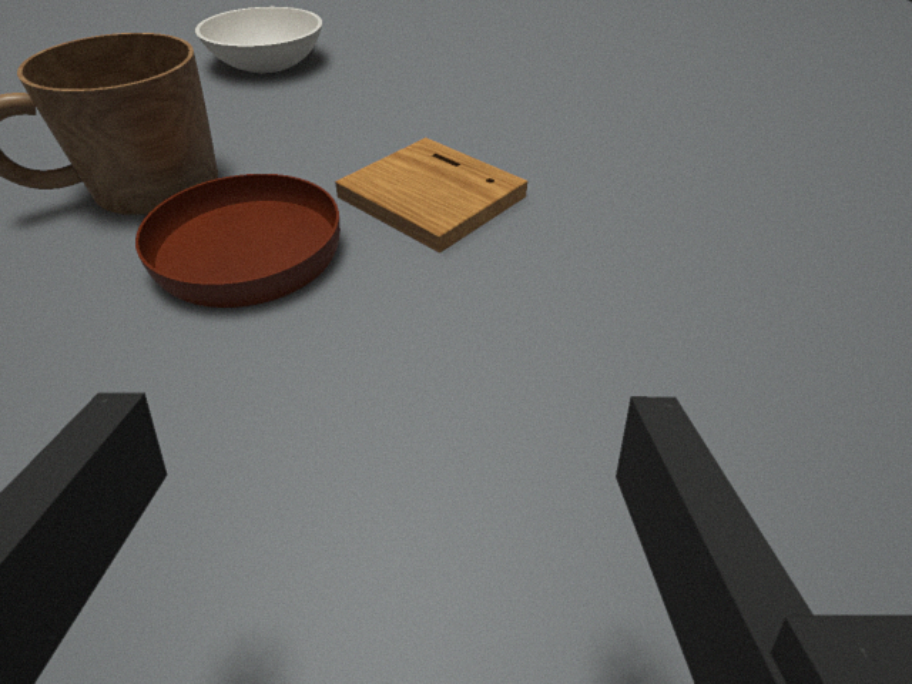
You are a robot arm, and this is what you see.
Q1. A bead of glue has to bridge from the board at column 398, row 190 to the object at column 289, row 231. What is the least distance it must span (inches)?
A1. 0.6

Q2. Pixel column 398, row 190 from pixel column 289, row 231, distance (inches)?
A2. 2.4

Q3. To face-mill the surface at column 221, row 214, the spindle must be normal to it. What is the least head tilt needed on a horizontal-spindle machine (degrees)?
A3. 88

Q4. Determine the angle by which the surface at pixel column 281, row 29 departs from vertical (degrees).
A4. 39

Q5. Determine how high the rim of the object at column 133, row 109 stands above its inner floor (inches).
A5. 2.6

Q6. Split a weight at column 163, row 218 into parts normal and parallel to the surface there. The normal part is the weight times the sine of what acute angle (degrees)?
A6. 7

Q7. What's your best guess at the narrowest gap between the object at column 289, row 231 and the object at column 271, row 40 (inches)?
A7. 6.5

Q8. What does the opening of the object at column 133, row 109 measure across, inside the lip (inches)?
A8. 3.0

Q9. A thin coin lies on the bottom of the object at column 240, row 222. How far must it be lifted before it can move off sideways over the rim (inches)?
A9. 0.6

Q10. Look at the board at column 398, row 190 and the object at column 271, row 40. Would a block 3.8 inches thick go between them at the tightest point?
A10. yes

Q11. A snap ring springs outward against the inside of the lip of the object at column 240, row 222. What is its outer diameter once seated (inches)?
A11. 3.6

